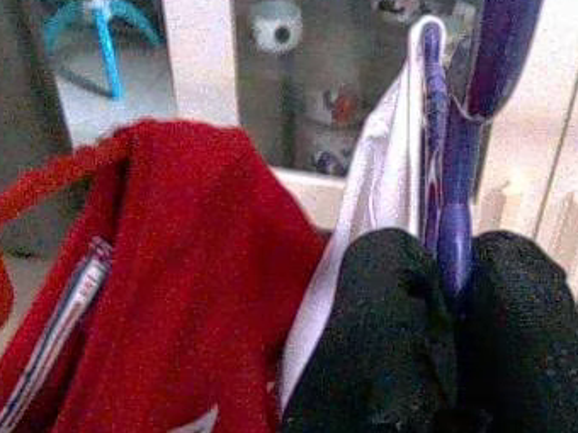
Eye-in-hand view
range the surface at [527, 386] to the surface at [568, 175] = 76.5 cm
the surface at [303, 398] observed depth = 6.7 cm
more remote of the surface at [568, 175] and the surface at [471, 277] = the surface at [568, 175]
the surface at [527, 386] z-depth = 6.5 cm
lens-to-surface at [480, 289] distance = 7.9 cm
